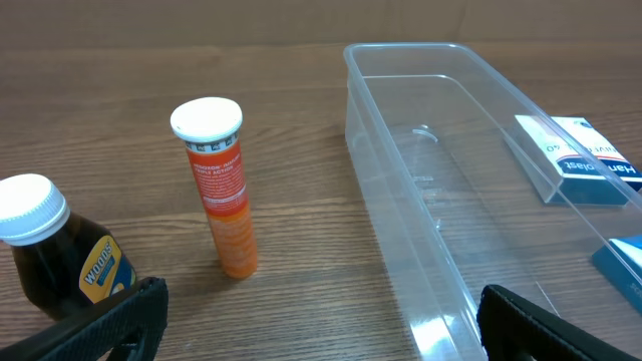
distance from fingertips to the white cap near (x=34, y=209) (cm)	14
claw tip to the bottle near (x=74, y=267) distance (cm)	15
finger alignment to the container near (x=206, y=120) (cm; use signs: + is right and down)	-5, -3
gripper advance needed to reach the container near (x=206, y=120) (cm)	8
